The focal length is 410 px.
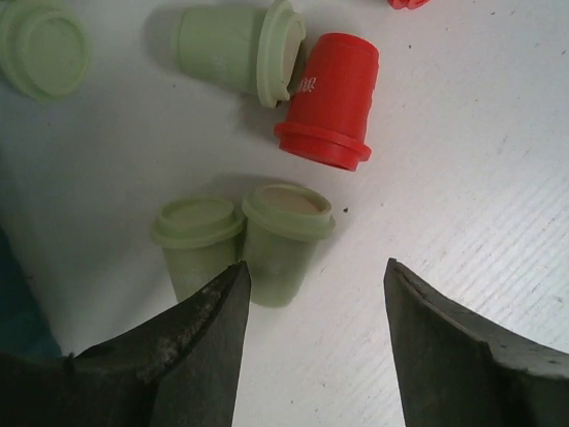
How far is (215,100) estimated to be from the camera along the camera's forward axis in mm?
164

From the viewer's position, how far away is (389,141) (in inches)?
6.42

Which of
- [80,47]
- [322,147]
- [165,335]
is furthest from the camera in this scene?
[80,47]

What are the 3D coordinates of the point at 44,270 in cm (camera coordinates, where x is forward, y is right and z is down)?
(18.3, -10.8, 2.6)

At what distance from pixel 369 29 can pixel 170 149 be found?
92 mm

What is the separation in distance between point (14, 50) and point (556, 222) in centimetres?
21.4

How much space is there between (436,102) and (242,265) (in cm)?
9.9

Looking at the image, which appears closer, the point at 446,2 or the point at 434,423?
the point at 434,423

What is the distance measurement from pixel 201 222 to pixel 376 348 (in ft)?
0.322

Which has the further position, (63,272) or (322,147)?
(63,272)

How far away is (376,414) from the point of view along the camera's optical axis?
0.616 feet

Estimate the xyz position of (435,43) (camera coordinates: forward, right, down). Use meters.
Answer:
(0.155, 0.058, -0.066)

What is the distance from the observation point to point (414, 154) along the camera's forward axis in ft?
0.537

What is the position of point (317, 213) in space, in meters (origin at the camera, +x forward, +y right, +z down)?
(0.145, 0.012, 0.000)

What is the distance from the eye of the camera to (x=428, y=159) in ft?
0.537

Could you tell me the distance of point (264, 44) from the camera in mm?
127

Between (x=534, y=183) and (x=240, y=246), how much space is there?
0.122m

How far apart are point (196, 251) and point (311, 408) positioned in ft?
0.327

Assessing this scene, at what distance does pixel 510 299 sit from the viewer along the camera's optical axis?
0.173 metres

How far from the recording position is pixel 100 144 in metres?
0.170

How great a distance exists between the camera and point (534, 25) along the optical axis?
0.151 m

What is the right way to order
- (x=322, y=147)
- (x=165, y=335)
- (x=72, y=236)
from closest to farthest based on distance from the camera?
(x=165, y=335) < (x=322, y=147) < (x=72, y=236)
